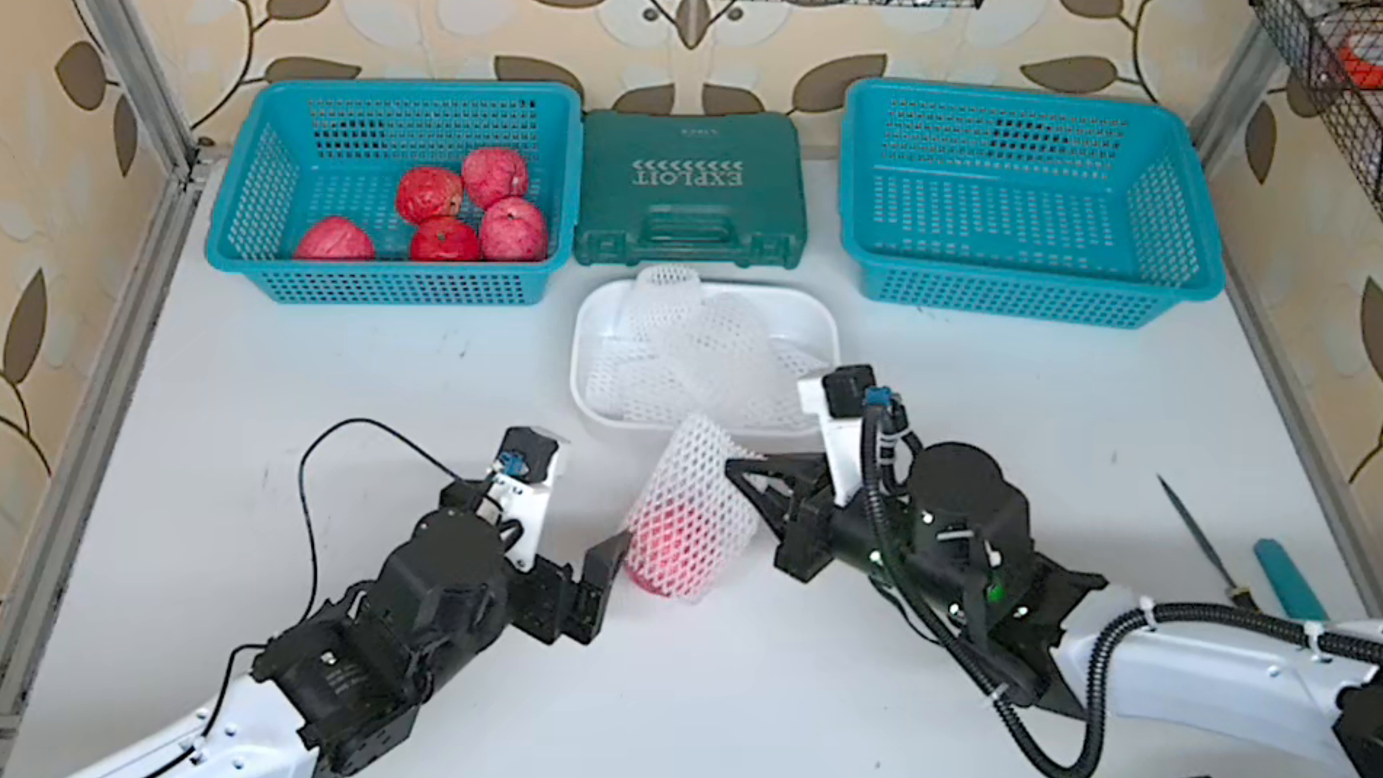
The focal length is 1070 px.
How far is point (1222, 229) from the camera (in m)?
1.217
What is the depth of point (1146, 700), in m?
0.583
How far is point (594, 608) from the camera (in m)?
0.734
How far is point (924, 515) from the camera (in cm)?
64.6
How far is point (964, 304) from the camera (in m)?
1.062
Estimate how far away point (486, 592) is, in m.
0.639
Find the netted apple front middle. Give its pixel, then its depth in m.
(429, 194), 1.120 m
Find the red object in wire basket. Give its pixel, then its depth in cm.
(1372, 60), 82.2 cm
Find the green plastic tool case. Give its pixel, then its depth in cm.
(655, 188), 114.0 cm
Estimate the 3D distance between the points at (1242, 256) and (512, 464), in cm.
91.9
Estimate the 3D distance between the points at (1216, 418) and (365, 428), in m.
0.781
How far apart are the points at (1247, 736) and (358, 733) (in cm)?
46.4
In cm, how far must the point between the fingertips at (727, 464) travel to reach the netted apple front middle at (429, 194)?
47.0
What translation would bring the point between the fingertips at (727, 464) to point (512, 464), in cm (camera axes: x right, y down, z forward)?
-15.3, -2.3, -12.2
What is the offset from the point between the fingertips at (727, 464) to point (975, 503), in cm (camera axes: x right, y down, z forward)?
13.2, -1.0, -17.6
